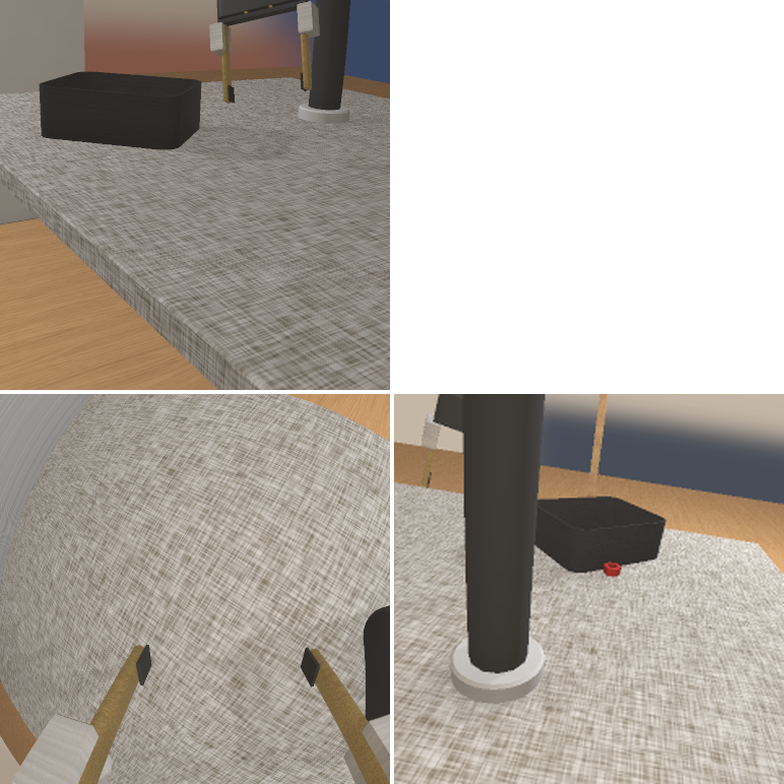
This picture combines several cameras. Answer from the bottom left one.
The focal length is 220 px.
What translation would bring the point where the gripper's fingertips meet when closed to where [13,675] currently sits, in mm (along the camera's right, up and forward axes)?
(-504, -180, 274)

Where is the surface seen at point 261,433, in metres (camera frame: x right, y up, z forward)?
(0.075, 0.188, 0.204)

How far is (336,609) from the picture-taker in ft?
0.579

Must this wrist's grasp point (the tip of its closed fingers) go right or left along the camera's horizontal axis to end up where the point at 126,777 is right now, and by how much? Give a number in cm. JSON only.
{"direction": "left", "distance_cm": 15.2}

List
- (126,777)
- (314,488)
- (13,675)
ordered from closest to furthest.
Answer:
(314,488), (126,777), (13,675)

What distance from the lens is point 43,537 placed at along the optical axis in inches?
13.30

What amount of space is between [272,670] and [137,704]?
17.8cm

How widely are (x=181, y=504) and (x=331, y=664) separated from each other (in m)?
0.238

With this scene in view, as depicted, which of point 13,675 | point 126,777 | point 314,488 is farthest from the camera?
point 13,675

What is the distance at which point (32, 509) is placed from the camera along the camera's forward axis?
36.8cm

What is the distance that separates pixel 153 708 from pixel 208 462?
308 millimetres

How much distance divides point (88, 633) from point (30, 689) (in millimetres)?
293

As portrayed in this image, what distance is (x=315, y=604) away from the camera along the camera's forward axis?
18.4 centimetres

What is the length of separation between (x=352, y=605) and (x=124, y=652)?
266mm

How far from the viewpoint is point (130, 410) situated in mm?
281

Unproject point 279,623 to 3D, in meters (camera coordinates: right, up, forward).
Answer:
(0.081, -0.033, 0.196)

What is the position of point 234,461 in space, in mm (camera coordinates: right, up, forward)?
(41, 146, 216)

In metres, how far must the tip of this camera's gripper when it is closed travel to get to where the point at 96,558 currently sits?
0.235

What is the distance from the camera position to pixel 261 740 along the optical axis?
0.196 meters

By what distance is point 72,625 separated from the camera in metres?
0.296

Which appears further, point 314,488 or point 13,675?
point 13,675

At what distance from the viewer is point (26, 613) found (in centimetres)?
35.7

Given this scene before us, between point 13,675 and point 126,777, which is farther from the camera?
point 13,675

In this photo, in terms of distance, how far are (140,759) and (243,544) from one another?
13.21 inches

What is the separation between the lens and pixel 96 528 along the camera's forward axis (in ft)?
0.926

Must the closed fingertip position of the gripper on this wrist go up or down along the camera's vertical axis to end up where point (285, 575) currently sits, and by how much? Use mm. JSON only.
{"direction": "up", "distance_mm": 56}
